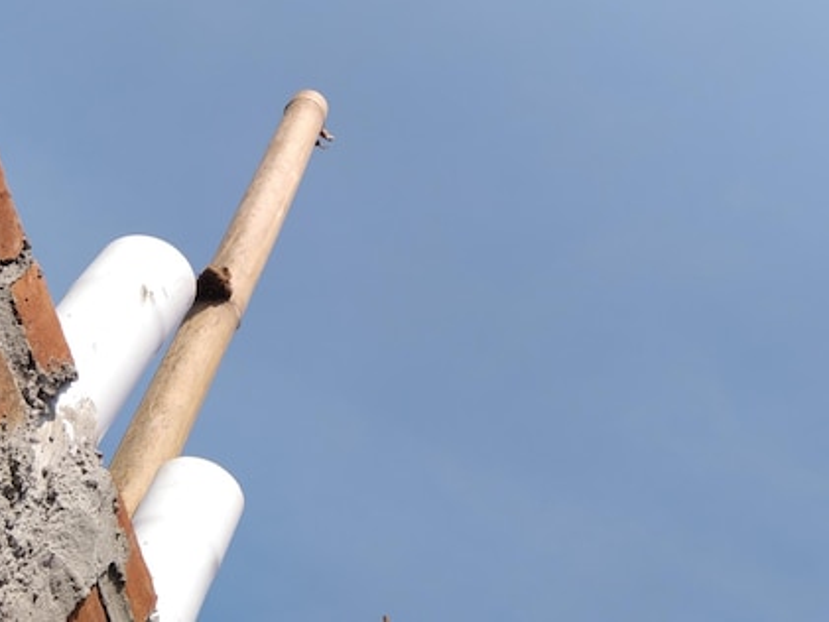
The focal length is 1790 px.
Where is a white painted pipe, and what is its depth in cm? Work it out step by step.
Location: (121, 323)
Edge pixels: (75, 426), (156, 239)
Size in pixels = sqrt((156 - 75)^2 + (426 - 239)^2) = 204 px
Actual size ≈ 13.1 cm
Depth = focal length * actual size / size in pixels = 1790 * 13.1 / 204 = 114.9 cm
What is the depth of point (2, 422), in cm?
92.5
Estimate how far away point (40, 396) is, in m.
0.955
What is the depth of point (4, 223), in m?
0.932
